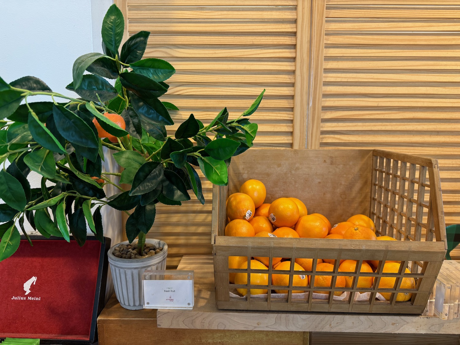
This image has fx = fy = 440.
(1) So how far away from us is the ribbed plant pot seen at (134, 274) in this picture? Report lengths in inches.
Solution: Depth: 40.1 in.
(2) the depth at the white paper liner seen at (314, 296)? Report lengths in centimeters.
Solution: 94.9 cm or so.
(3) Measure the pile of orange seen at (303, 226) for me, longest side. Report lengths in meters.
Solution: Somewhere around 0.469 m.
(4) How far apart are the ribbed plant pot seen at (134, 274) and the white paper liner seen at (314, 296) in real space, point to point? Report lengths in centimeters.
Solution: Just about 40.9 cm.
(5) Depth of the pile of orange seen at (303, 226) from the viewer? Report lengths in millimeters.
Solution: 1080 mm or so.
